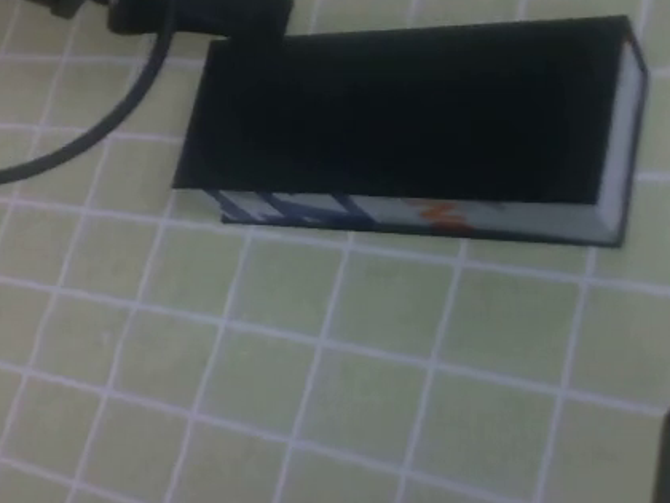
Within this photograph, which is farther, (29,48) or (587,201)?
(29,48)

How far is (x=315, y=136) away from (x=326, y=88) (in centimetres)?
1.9

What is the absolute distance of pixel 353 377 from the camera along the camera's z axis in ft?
1.160

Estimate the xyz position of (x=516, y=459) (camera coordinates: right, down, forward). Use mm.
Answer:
(60, 69, 316)

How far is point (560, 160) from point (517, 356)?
6.9cm

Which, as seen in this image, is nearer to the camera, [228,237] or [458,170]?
[458,170]

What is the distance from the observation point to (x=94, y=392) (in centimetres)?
40.9

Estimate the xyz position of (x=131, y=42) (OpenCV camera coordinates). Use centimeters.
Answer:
(-9.8, -10.0, 47.1)

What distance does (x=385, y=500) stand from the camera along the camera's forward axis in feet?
1.088

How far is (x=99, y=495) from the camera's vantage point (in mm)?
389

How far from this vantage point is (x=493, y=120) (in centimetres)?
32.2

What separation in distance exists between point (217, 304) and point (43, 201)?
121mm

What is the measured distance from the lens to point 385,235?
36.8 centimetres

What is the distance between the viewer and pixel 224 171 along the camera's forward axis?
368 mm

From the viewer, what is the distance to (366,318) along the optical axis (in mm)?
359

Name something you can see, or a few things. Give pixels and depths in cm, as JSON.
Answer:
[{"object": "case", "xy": [409, 126], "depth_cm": 33.6}]

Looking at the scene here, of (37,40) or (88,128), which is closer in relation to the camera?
(88,128)

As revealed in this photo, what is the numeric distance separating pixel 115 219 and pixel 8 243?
0.063 meters
